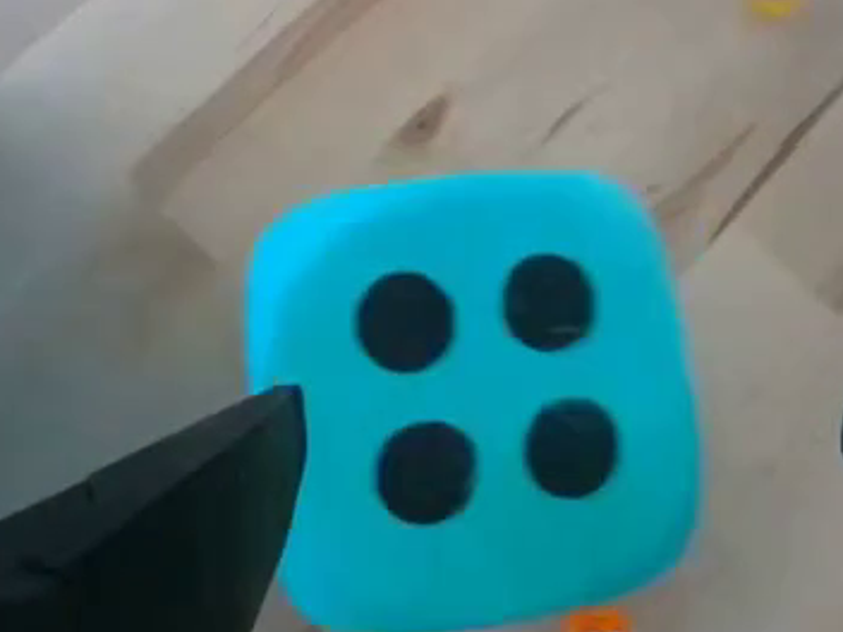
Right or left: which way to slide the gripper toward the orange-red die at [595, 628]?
Right
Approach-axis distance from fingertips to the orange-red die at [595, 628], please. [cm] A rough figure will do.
6 centimetres
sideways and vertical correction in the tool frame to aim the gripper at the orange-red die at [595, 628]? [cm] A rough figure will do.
1 centimetre right, then 10 centimetres down
